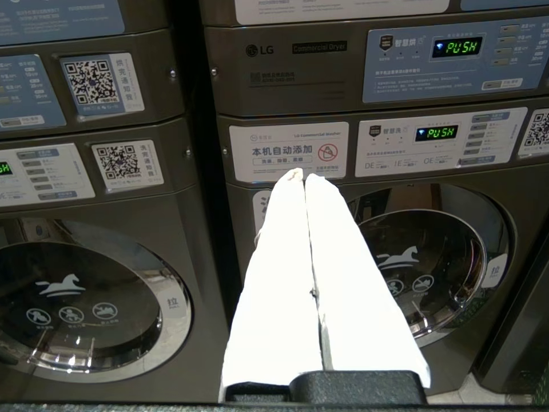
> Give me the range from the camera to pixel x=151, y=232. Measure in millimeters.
716
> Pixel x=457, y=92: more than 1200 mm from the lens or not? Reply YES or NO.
NO
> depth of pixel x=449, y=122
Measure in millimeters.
612
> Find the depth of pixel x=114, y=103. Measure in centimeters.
56.2
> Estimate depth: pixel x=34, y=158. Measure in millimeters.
592
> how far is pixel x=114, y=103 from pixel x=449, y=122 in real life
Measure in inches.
20.7
